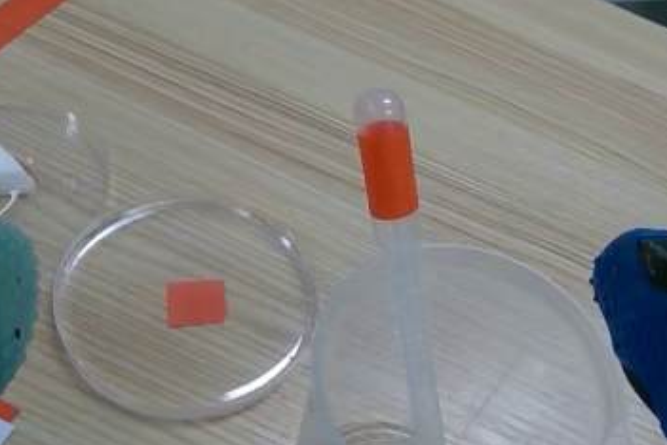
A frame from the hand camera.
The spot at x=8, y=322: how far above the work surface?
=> Around 14.4 centimetres.
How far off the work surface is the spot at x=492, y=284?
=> Around 8.7 centimetres.
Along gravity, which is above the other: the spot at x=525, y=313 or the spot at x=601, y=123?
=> The spot at x=525, y=313.
